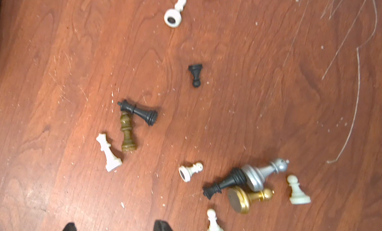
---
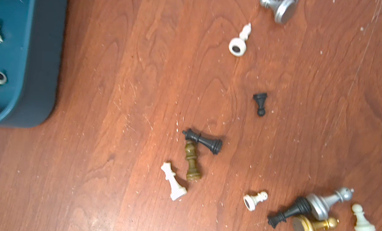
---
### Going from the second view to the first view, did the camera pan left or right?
Right.

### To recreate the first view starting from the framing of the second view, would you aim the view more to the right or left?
Right.

